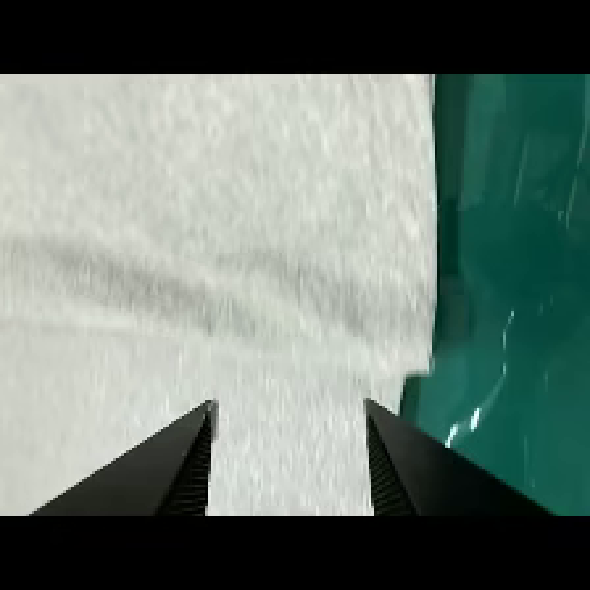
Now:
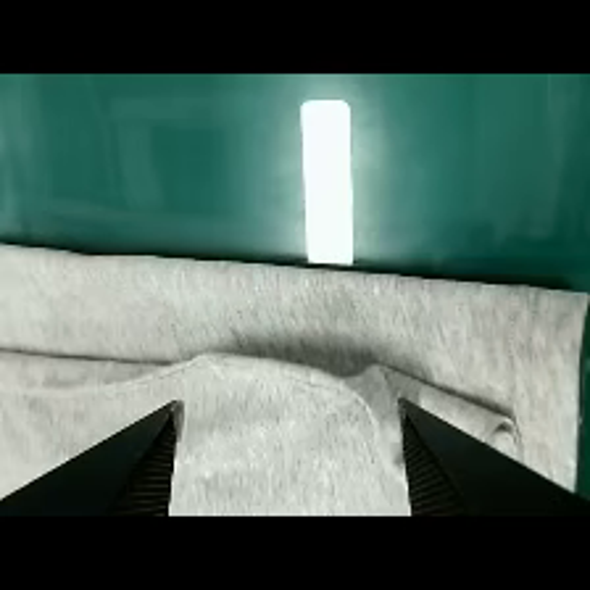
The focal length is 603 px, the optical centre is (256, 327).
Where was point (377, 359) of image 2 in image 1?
moved
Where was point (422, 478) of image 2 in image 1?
on the gripper
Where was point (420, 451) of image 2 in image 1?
on the gripper
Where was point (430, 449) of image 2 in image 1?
on the gripper
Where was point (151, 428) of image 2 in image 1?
on the gripper
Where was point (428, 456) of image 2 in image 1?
on the gripper
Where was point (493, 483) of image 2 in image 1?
on the gripper
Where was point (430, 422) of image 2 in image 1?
on the gripper
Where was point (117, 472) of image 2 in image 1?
on the gripper
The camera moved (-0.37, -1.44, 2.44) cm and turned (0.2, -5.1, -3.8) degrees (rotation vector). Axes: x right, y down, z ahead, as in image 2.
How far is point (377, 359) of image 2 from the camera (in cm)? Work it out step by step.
Same point in image 1: it moved, so can't triangulate
Depth ≈ 23.7 cm
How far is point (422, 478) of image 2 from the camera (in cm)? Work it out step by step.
Same point in image 1: it moves with the camera, so can't triangulate
Depth ≈ 14.5 cm
